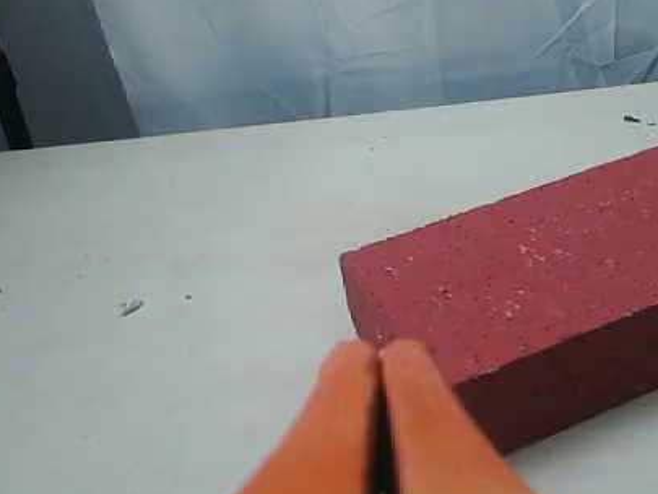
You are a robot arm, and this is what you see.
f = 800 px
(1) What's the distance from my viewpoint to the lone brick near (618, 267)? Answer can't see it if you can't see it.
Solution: 36.5 cm
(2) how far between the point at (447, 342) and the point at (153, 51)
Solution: 49.0 cm
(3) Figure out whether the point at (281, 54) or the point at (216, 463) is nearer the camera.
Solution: The point at (216, 463)
